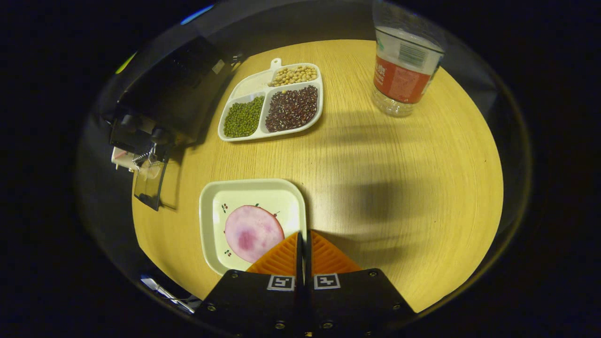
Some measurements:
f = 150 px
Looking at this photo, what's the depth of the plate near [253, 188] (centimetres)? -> 16.4 centimeters
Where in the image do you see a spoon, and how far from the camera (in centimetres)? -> The camera can't see the spoon from here.
